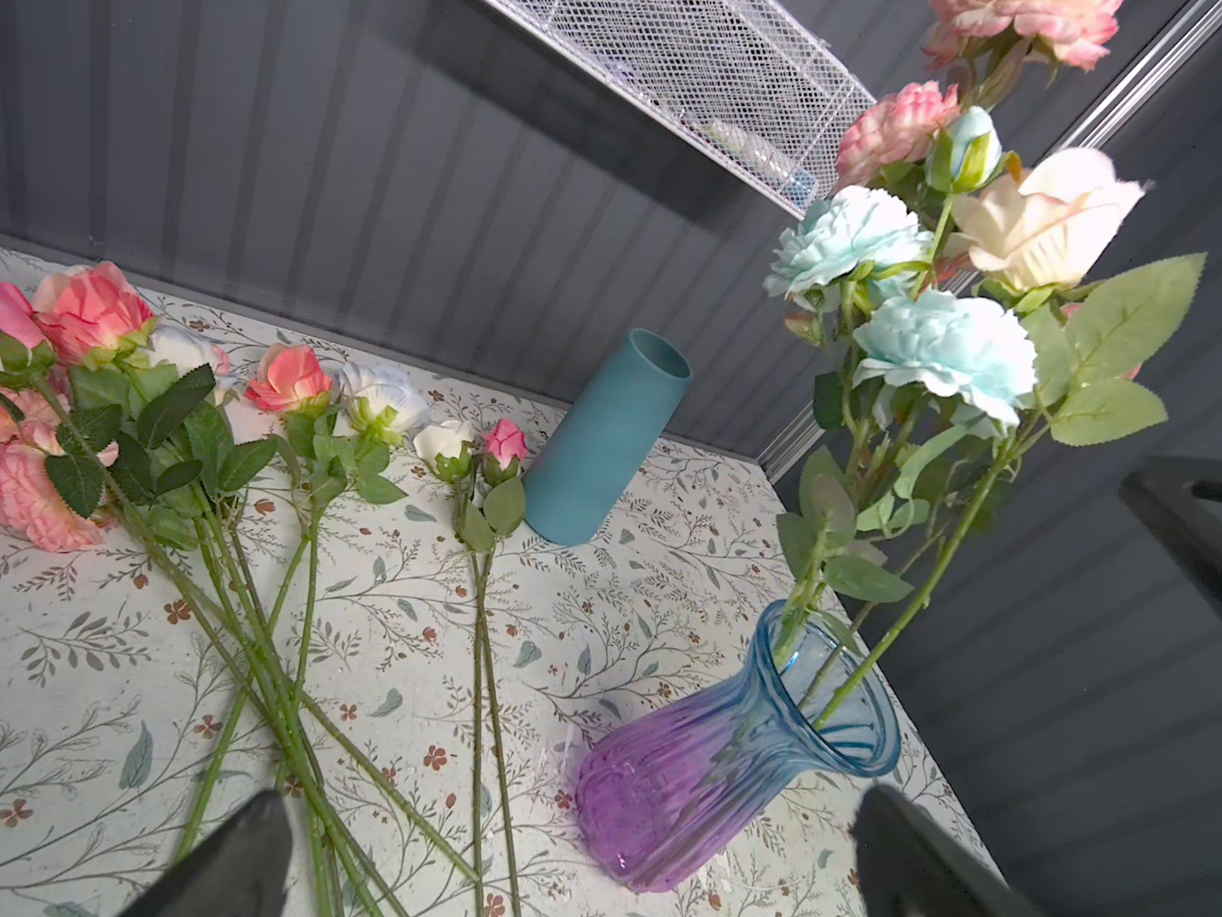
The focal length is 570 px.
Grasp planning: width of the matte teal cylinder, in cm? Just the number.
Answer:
8.3
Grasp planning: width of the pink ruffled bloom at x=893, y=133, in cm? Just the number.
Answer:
3.5
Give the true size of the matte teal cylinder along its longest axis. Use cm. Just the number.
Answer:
22.1
